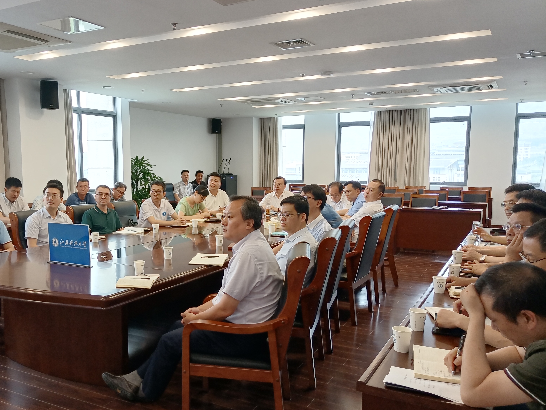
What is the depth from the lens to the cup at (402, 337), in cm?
197.9
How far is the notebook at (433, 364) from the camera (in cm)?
182.6
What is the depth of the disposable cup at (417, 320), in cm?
227.9
